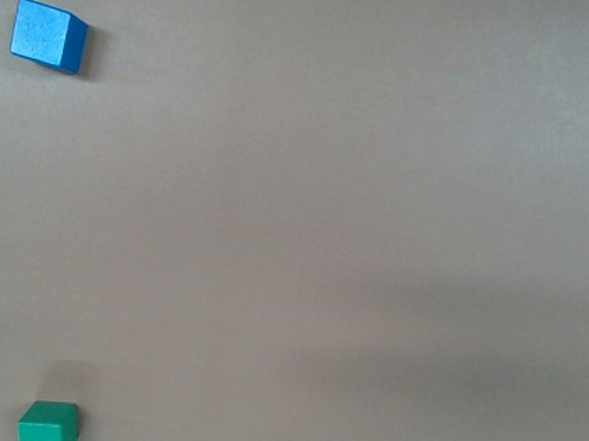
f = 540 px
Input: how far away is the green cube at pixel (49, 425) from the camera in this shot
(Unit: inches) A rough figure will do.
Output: 23
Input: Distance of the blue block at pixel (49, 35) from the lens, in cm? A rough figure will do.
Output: 48
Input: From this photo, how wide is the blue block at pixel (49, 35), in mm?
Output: 62
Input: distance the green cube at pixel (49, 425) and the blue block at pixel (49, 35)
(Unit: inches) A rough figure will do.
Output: 15
